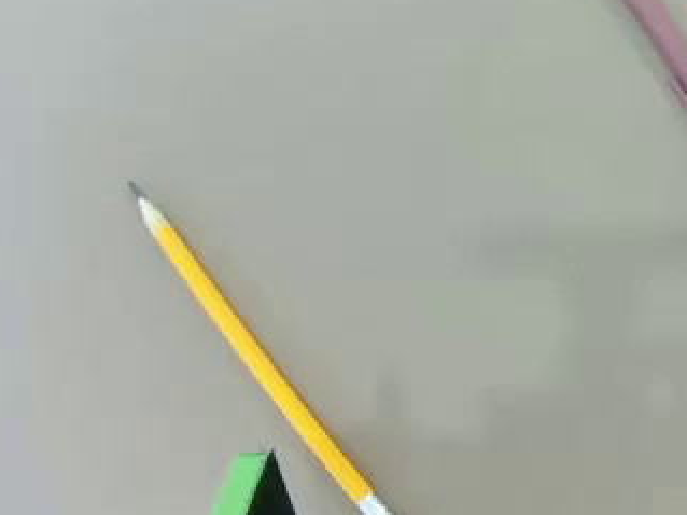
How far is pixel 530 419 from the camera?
0.793 ft

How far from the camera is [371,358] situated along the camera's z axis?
261 mm

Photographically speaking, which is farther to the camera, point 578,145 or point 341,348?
point 341,348

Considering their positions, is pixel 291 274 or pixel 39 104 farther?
pixel 39 104

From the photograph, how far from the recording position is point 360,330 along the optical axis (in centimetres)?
26.2

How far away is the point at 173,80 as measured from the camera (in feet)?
0.966

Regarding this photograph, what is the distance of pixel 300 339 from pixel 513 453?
0.082m

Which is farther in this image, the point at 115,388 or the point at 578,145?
the point at 115,388

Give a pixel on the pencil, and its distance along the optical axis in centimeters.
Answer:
[255,360], 26.8 centimeters

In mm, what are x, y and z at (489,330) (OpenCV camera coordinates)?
(47, 24, 248)

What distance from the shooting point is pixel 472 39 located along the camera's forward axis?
0.256 m

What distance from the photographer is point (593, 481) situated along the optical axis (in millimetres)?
234

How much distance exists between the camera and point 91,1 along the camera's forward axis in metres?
0.313

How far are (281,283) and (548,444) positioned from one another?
0.106m

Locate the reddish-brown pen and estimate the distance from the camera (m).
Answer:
(653, 22), 0.235 m

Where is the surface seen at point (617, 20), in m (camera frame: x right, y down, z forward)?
(0.089, -0.079, 0.240)

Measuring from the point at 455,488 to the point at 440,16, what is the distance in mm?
160

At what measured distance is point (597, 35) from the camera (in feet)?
0.793

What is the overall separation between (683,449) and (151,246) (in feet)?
0.662
